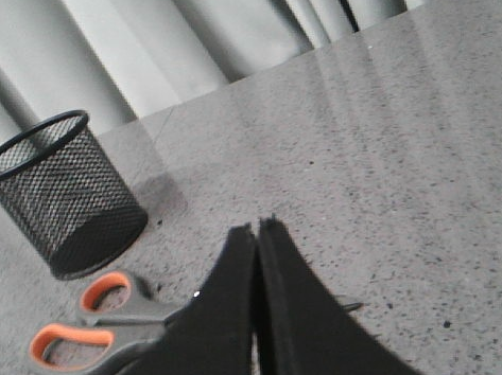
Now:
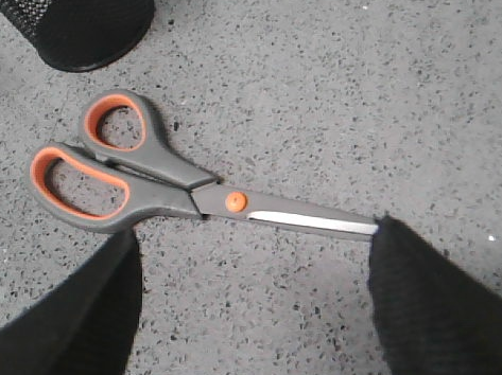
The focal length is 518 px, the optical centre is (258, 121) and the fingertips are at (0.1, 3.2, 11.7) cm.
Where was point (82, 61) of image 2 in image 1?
[85, 266]
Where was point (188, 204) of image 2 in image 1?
[163, 332]
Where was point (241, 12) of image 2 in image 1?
[214, 200]
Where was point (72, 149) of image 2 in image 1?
[67, 324]
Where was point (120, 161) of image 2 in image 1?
[107, 320]
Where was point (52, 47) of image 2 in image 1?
[62, 261]
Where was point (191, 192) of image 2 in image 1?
[166, 324]
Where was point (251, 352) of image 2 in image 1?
out of view
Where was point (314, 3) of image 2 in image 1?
[269, 179]
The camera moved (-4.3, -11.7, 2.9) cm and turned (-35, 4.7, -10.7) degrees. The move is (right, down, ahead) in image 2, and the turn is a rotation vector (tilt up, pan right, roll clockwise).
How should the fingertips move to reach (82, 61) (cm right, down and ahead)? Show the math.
Same point in image 1: (85, 266)
Lens distortion: small
Without the rotation = (85, 266) rotated by (35, -4.7, 10.7) degrees = (33, -103)
Parallax in y = -103 - 61 = -164 px
Pixels from centre = -103 - 121 = -224 px
Depth = (focal length * move down - pixels from centre * move ahead) / parallax = (518 * (-11.7) - (-224) * 2.9) / (-164) = (-6060.6 - (-649.6)) / (-164) = -5411 / (-164) = 33.0 cm
Right of the camera = (x - centre x) * depth / focal length = (82 - 258) * 33.0 / 518 = -11.2 cm
Down from the camera = (y - centre y) * depth / focal length = (61 - 121) * 33.0 / 518 = -3.8 cm
Offset = (right, down, depth) - fingertips = (-11.2, -3.8, 33.0) - (0.1, 3.2, 11.7) = (-11.3, -7.0, 21.3) cm
Between the fingers? no
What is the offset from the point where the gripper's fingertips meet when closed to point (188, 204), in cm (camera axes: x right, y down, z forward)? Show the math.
Same point in image 1: (163, 332)
Lens distortion: small
Without the rotation = (163, 332) rotated by (35, -4.7, 10.7) degrees = (115, -20)
Parallax in y = -20 - 204 = -224 px
Pixels from centre = -20 - 121 = -141 px
Depth = (focal length * move down - pixels from centre * move ahead) / parallax = (518 * (-11.7) - (-141) * 2.9) / (-224) = (-6060.6 - (-408.9)) / (-224) = -5651.7 / (-224) = 25.2 cm
Right of the camera = (x - centre x) * depth / focal length = (188 - 258) * 25.2 / 518 = -3.4 cm
Down from the camera = (y - centre y) * depth / focal length = (204 - 121) * 25.2 / 518 = 4.0 cm
Offset = (right, down, depth) - fingertips = (-3.4, 4.0, 25.2) - (0.1, 3.2, 11.7) = (-3.5, 0.8, 13.5) cm
Between the fingers? no
